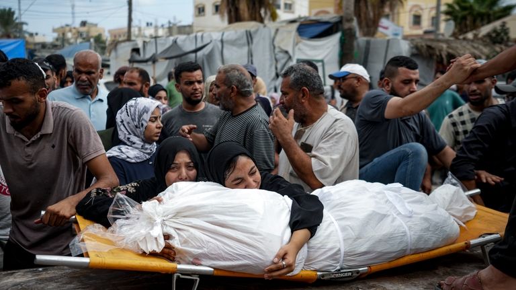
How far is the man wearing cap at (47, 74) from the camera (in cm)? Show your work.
Edge pixels: (36, 58), (52, 90)
Actual span ≈ 38.2 cm
Span in the image = sqrt((52 - 36)^2 + (90 - 58)^2) = 36 px
Focal length ≈ 510 px
Distance from the camera = focal length * actual span / span in the image = 510 * 38.2 / 36 = 541.2 cm
